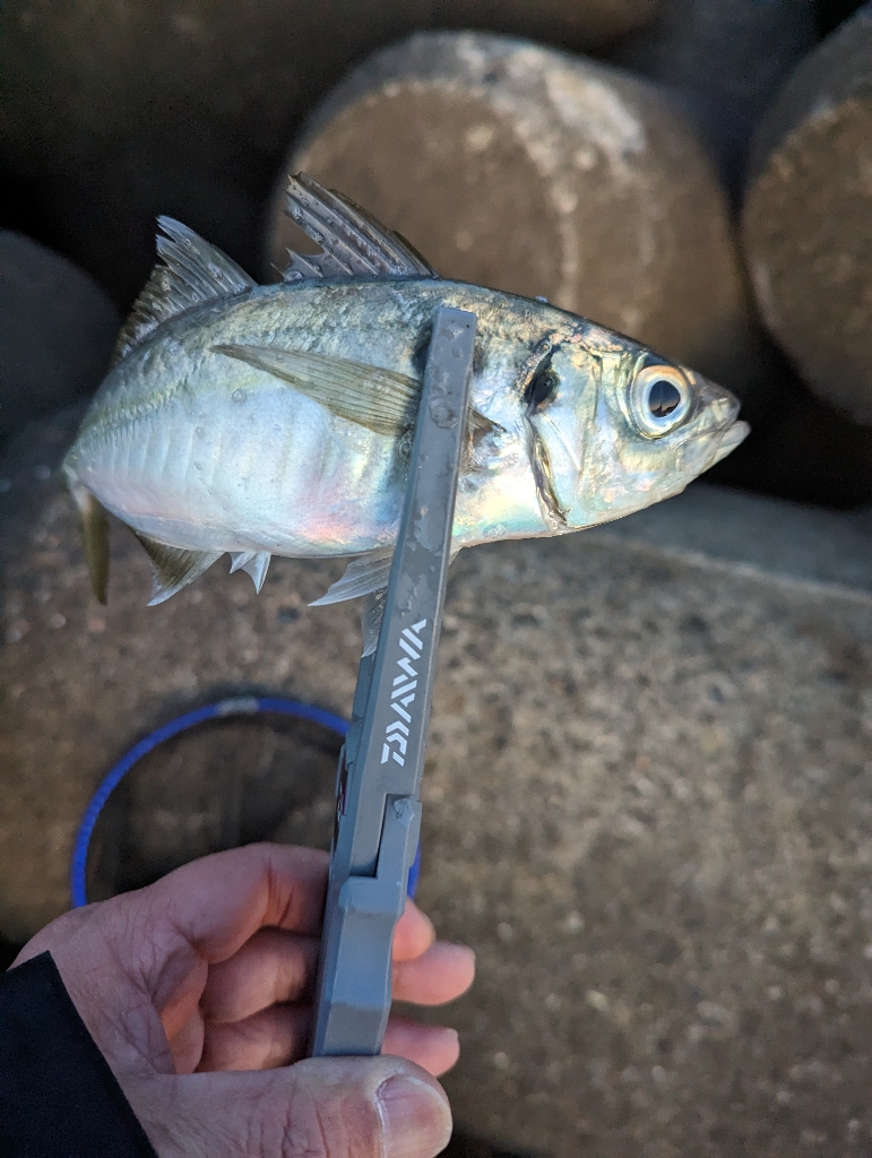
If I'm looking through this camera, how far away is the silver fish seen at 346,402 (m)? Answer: about 0.209 meters
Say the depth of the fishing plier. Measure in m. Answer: about 0.207 meters
